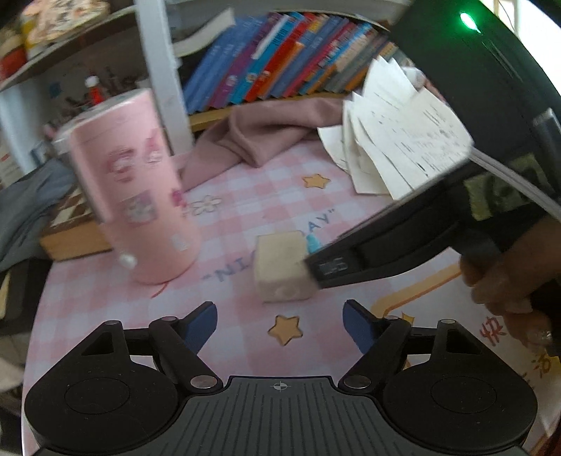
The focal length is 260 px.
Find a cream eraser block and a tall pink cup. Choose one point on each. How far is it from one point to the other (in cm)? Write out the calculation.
Cream eraser block: pixel (280, 266), depth ≈ 20.1 cm
Tall pink cup: pixel (140, 189), depth ≈ 16.7 cm
Difference in the image plane ≈ 11.7 cm
Depth difference = 20.1 - 16.7 = 3.4 cm
Total distance = sqrt(difference in the image plane^2 + depth difference^2) = sqrt(11.7^2 + 3.4^2) = 12.2 cm
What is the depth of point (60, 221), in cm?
24.5
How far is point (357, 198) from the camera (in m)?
0.299
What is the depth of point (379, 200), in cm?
29.4
